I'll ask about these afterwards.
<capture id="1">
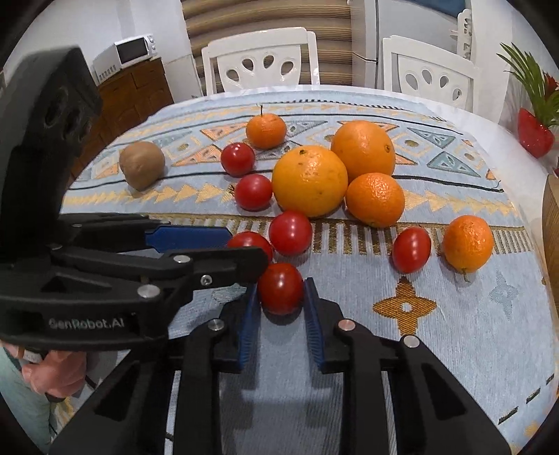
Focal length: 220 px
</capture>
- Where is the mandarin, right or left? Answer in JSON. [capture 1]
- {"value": "right"}
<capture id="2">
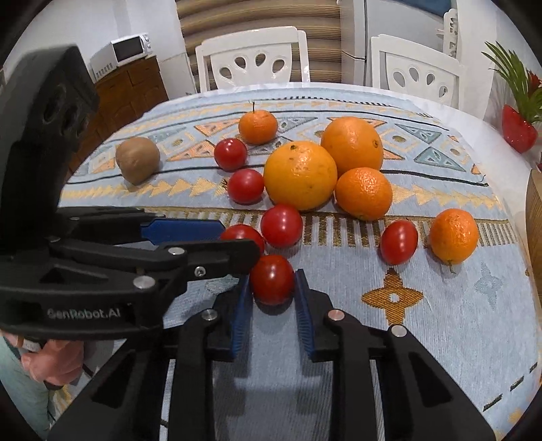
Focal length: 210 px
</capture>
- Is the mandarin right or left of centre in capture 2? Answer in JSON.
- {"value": "right"}
